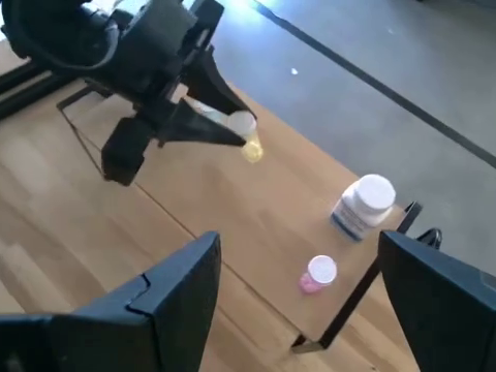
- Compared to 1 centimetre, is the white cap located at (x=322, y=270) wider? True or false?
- True
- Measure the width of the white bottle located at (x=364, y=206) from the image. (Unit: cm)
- 4.7 centimetres
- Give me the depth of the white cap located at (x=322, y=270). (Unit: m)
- 0.311 metres
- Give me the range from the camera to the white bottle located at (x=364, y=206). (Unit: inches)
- 12.9 inches
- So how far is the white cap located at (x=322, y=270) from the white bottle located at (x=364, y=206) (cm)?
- 7.4 centimetres
